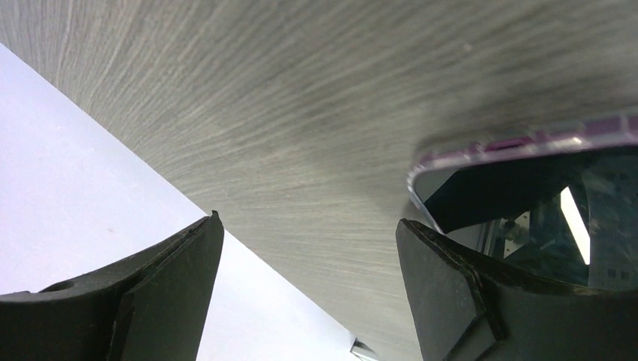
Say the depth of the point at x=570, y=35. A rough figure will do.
Approximately 3 in

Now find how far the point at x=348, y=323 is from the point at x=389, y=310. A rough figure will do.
Approximately 5 in

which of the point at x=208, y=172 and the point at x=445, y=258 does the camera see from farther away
The point at x=208, y=172

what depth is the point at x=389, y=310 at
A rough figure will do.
Approximately 11 in

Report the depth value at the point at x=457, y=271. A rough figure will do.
Approximately 3 in

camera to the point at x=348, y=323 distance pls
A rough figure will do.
Approximately 15 in

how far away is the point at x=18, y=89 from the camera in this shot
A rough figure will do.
Approximately 11 in

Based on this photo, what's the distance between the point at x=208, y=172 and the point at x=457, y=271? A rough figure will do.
Approximately 7 in

